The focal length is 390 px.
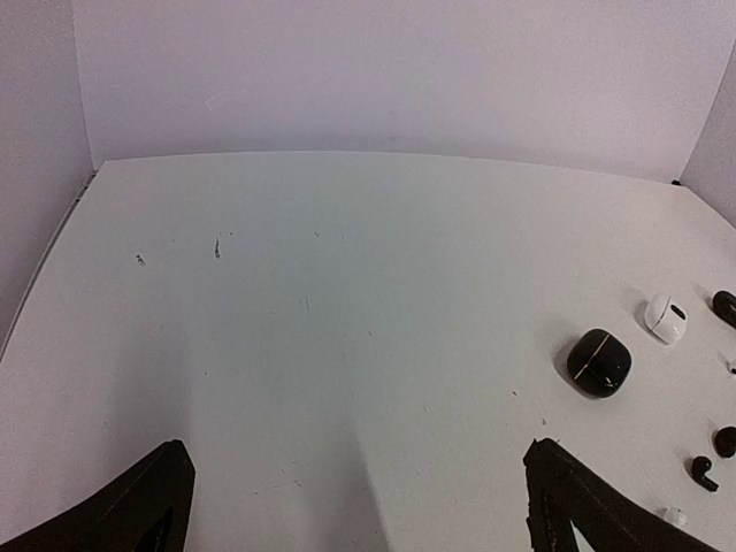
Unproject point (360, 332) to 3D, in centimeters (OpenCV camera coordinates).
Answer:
(0.2, 4.1, 24.9)

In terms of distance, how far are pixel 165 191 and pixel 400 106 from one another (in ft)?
0.99

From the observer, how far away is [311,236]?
32.2 centimetres

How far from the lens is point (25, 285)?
234 mm

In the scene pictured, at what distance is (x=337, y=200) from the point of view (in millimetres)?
372

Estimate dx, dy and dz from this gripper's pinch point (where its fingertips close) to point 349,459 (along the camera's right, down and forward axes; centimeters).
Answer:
(-0.4, 4.3, 8.9)

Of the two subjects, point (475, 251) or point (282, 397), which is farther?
point (475, 251)

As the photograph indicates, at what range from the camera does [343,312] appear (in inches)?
10.29

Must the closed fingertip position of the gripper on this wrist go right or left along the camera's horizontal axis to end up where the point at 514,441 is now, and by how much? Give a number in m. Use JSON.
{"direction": "right", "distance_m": 0.090}

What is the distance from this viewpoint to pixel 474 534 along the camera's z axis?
0.505ft

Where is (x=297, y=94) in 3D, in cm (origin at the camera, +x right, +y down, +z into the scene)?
(-7.0, -20.4, 42.6)

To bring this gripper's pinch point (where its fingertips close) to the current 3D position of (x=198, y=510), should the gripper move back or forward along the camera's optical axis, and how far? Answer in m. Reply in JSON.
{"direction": "forward", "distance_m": 0.056}

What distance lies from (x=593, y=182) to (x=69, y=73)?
0.72 meters

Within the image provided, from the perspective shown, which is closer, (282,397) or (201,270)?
(282,397)

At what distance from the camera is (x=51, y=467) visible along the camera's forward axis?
5.63 inches

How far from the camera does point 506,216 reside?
1.296 feet

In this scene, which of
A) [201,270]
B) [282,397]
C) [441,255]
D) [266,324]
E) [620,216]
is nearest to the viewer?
[282,397]

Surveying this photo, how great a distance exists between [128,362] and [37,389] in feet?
0.21

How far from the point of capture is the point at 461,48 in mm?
430

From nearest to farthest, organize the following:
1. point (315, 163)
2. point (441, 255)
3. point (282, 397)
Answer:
point (282, 397) → point (441, 255) → point (315, 163)

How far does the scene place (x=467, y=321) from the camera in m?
0.27

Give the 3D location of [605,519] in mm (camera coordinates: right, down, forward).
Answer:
(49, 49, 56)

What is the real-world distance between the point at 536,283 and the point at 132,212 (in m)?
0.37

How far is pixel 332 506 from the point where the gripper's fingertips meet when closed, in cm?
9.1

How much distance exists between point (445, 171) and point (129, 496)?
45.6 cm

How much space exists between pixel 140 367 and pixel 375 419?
0.459ft

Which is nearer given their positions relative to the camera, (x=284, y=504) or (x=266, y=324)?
(x=284, y=504)
